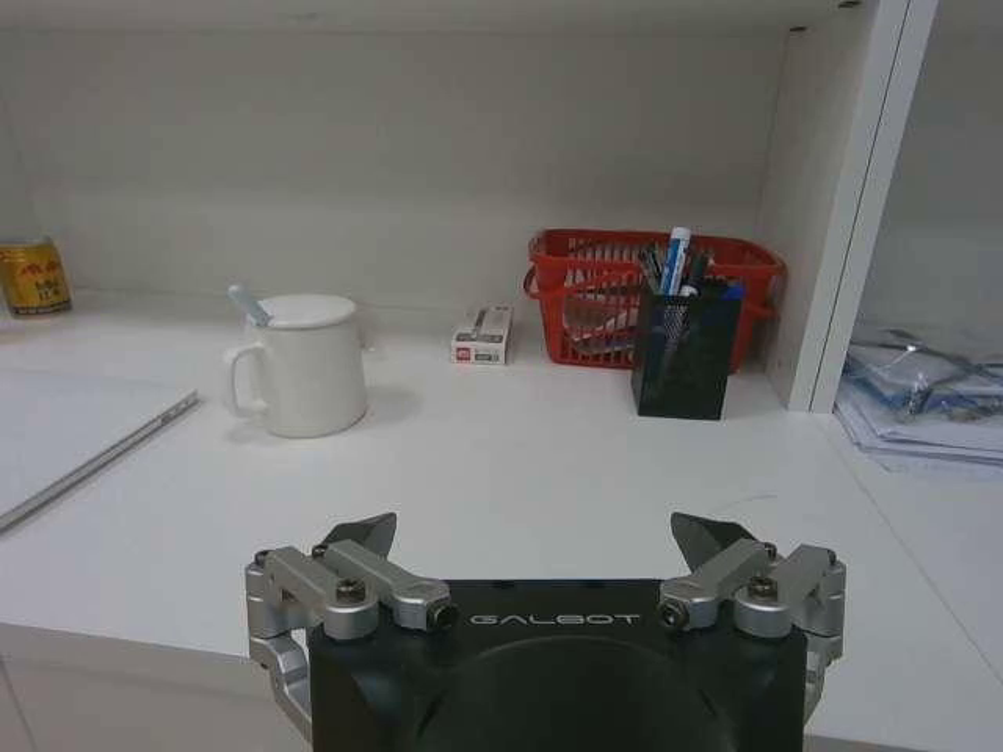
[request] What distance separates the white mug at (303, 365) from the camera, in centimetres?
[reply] 47.0 centimetres
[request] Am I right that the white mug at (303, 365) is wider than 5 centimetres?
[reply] Yes
